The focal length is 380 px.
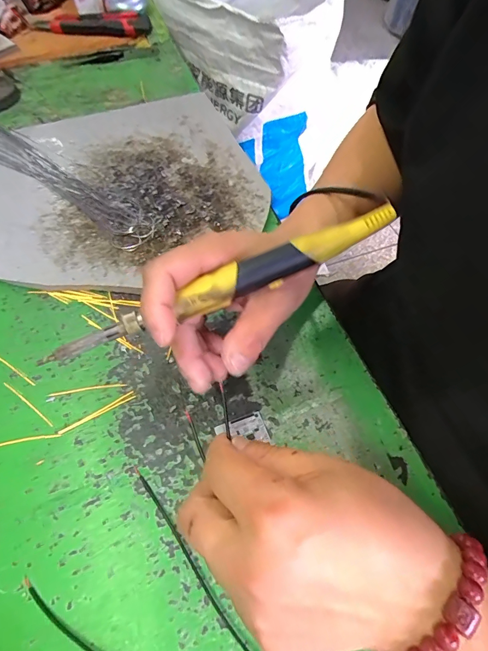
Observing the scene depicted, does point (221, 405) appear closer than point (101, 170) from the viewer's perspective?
Yes

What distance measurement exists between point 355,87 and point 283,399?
1245 millimetres

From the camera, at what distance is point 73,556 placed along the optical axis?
219mm

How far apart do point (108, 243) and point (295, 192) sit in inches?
23.78

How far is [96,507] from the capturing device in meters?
0.231

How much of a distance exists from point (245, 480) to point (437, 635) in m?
0.086

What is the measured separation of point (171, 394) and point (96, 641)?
0.447 ft

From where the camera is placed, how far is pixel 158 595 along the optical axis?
21.0 centimetres

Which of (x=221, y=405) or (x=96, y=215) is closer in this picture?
(x=221, y=405)

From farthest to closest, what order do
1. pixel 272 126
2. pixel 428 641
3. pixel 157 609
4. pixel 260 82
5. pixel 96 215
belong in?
1. pixel 272 126
2. pixel 260 82
3. pixel 96 215
4. pixel 157 609
5. pixel 428 641

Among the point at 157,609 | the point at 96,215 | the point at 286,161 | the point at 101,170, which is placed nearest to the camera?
the point at 157,609

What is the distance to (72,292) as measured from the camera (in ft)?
1.008

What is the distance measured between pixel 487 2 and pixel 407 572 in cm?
24.3

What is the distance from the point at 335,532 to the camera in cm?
14.7

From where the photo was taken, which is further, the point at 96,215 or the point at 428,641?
the point at 96,215

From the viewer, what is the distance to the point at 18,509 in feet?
0.758

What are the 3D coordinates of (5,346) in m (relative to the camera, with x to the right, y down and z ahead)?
(-0.181, 0.016, 0.286)

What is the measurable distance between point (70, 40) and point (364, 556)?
69.3cm

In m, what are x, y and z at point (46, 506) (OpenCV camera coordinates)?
(-0.120, 0.110, 0.232)

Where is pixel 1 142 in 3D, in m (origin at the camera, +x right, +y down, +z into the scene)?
(-0.255, -0.192, 0.390)

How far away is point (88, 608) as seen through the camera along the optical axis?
0.207 metres

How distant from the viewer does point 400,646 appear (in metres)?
0.149

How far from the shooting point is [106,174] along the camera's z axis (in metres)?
0.368
